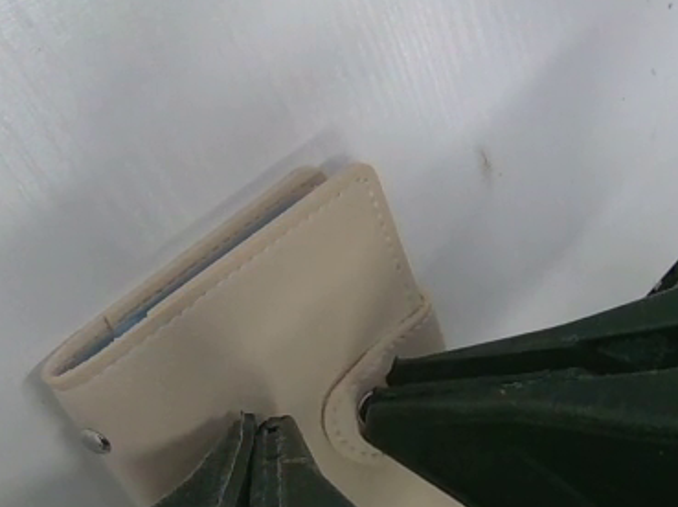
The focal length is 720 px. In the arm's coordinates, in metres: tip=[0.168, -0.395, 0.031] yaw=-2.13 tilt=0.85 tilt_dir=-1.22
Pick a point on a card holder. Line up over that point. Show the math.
Card holder: at (283, 315)
Going straight down, the gripper lands at: (222, 411)
Error right in the image: about 0.008 m
Error up in the image: about 0.024 m
Image right, in the arm's axes = (cos(yaw), sin(yaw)) = (cos(-2.13), sin(-2.13)) = (-0.531, -0.848)
Image up, in the arm's axes = (-sin(yaw), cos(yaw)) = (0.848, -0.531)
Move = error right * image right + error up * image up = 0.008 * (-0.531, -0.848) + 0.024 * (0.848, -0.531) = (0.016, -0.020) m
Goal = tip + move = (0.168, -0.395) + (0.016, -0.020) = (0.184, -0.415) m
Length of the move = sqrt(0.016^2 + (-0.020)^2) = 0.026 m
Lined up to begin with (within 0.02 m)? 0.026 >= 0.02, so no
